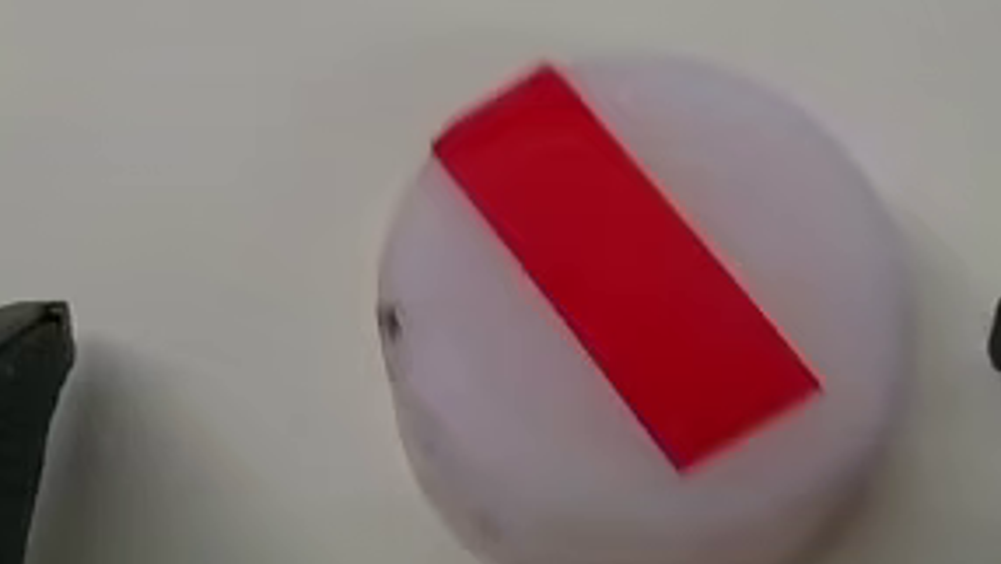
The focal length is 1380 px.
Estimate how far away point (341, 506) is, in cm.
10.4
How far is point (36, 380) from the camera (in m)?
0.089
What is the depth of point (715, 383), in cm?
9.1
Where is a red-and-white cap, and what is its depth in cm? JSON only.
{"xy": [642, 320], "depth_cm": 9.3}
